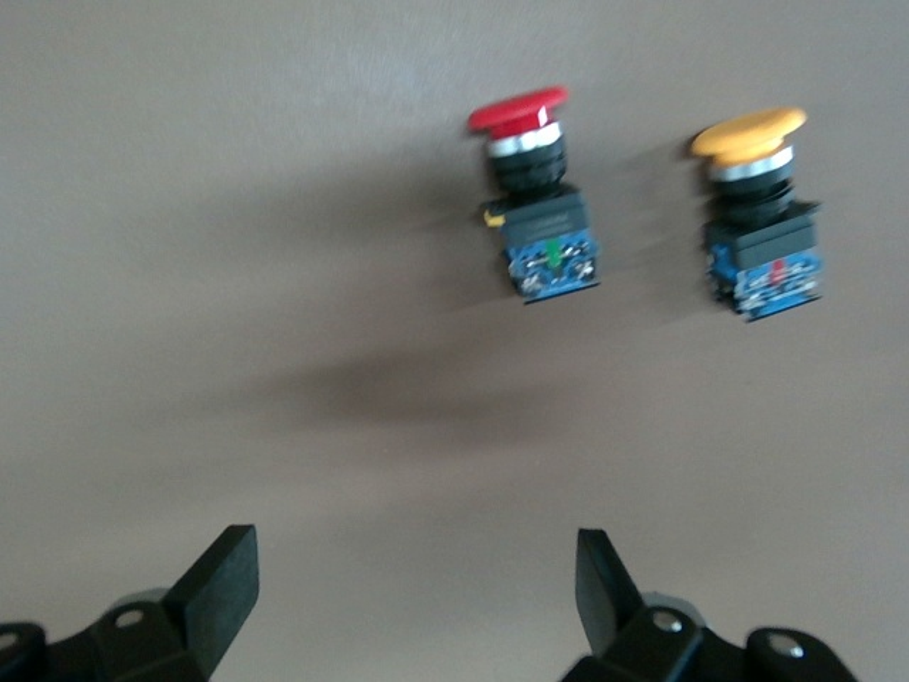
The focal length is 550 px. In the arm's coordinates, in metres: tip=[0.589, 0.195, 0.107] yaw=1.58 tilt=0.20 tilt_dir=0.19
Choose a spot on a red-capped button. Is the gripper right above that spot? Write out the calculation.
Red-capped button: at (530, 185)
Where the gripper would land: (425, 395)
Gap right in the image ~ 0.044 m
Gap up in the image ~ 0.100 m
Image right, in the arm's axes = (cos(yaw), sin(yaw)) = (cos(1.58), sin(1.58)) = (-0.009, 1.000)
Image up, in the arm's axes = (-sin(yaw), cos(yaw)) = (-1.000, -0.009)
Move = gap right * image right + gap up * image up = 0.044 * (-0.009, 1.000) + 0.100 * (-1.000, -0.009) = (-0.100, 0.043) m
New position = tip + move = (0.589, 0.195) + (-0.100, 0.043) = (0.489, 0.238) m
Length of the move = sqrt((-0.100)**2 + 0.043**2) = 0.109 m
Lined up (within 0.02 m)? 0.109 >= 0.02, so no
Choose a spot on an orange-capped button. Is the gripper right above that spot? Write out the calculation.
Orange-capped button: at (761, 199)
Where the gripper would land: (425, 395)
Gap right in the image ~ 0.140 m
Gap up in the image ~ 0.094 m
Image right, in the arm's axes = (cos(yaw), sin(yaw)) = (cos(1.58), sin(1.58)) = (-0.009, 1.000)
Image up, in the arm's axes = (-sin(yaw), cos(yaw)) = (-1.000, -0.009)
Move = gap right * image right + gap up * image up = 0.140 * (-0.009, 1.000) + 0.094 * (-1.000, -0.009) = (-0.095, 0.139) m
New position = tip + move = (0.589, 0.195) + (-0.095, 0.139) = (0.494, 0.334) m
Length of the move = sqrt((-0.095)**2 + 0.139**2) = 0.168 m
Lined up (within 0.02 m)? 0.168 >= 0.02, so no
